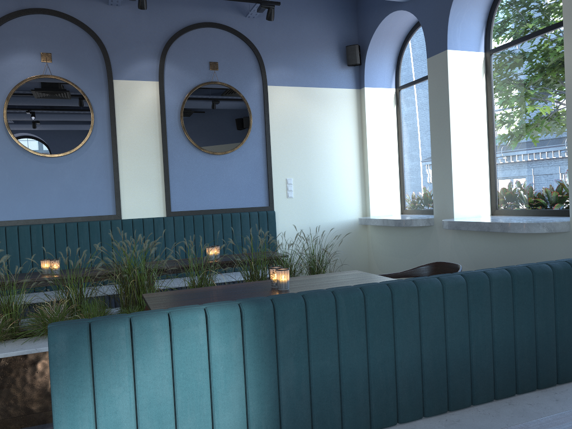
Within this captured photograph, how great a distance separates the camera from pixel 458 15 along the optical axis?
193 inches

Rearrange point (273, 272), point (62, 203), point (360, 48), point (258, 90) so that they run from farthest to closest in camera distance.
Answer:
point (360, 48), point (258, 90), point (62, 203), point (273, 272)

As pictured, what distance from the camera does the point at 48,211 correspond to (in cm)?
520

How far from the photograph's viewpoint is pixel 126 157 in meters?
5.47

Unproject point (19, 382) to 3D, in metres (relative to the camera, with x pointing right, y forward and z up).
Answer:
(-1.56, 2.90, -0.98)

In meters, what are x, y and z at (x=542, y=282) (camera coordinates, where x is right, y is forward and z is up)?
(1.03, 1.99, -0.27)

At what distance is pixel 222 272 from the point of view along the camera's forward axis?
228 inches

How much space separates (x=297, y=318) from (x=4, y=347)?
2.25 meters

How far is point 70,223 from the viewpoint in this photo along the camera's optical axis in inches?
205

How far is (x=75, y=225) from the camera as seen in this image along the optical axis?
522 cm

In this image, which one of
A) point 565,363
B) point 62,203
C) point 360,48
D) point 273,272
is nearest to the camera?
point 565,363

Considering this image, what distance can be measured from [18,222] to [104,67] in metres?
1.86

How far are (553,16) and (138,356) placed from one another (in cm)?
457

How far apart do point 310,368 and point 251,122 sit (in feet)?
15.3

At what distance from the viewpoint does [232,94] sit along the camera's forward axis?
5.89 meters

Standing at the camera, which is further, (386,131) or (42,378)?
(386,131)

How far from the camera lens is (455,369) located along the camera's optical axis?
1.84m

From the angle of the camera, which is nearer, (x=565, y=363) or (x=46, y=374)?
(x=565, y=363)

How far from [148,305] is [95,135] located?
3.36 meters

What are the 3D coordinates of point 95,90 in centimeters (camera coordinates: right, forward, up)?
(-206, 535, 134)

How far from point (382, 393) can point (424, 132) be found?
16.0ft

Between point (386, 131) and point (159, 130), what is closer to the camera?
point (159, 130)

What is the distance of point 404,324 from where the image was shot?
1753mm
